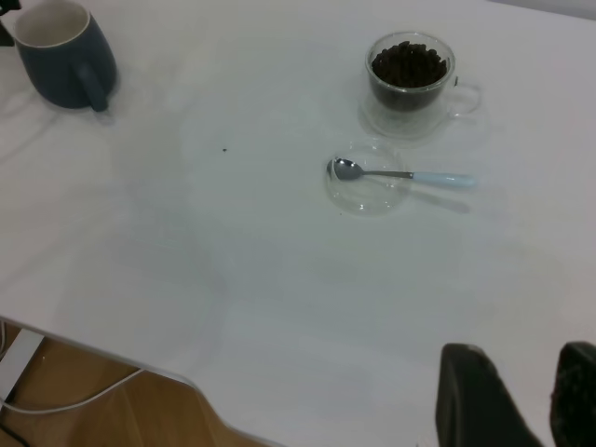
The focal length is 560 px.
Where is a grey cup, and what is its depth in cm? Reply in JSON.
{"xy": [64, 54], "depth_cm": 57.1}
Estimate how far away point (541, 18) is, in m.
0.687
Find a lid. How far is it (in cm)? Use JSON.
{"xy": [367, 182], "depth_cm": 57.0}
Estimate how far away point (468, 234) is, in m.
0.535
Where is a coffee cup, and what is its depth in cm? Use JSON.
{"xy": [409, 82], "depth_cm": 56.3}
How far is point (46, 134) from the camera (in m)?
0.620
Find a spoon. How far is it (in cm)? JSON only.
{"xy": [401, 174], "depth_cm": 57.4}
